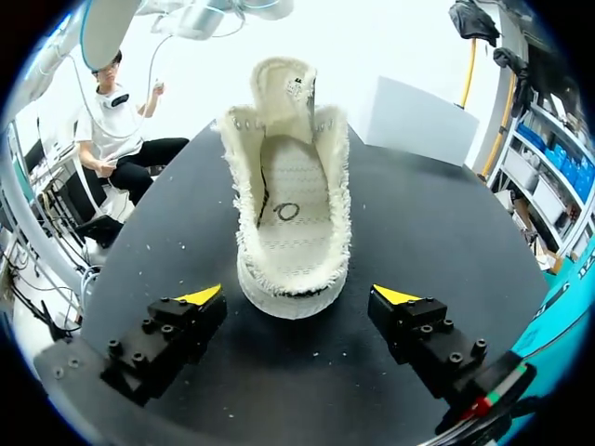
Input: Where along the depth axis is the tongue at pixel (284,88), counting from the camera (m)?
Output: About 0.146m.
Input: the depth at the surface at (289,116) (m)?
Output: It's roughly 0.163m from the lens.
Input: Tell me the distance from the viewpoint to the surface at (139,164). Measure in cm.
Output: Maybe 91.9cm.
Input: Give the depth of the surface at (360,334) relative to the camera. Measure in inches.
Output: The camera is 4.3in from the surface at (360,334).
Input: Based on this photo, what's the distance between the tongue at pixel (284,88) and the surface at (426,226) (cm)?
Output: Just about 20.6cm.
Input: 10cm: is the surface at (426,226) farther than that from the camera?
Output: Yes
